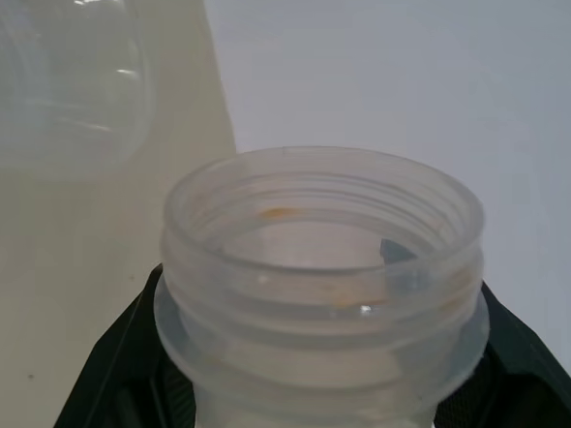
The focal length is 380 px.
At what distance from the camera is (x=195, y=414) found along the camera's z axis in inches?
2.83

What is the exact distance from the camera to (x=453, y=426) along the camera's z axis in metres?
0.070

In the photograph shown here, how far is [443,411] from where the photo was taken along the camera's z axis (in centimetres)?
7.2

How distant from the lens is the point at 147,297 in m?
0.069

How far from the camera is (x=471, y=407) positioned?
0.216 ft

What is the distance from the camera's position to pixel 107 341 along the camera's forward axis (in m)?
0.064

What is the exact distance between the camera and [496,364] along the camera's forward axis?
63 millimetres

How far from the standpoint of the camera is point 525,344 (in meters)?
0.066

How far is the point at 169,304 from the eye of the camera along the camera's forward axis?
0.068 metres
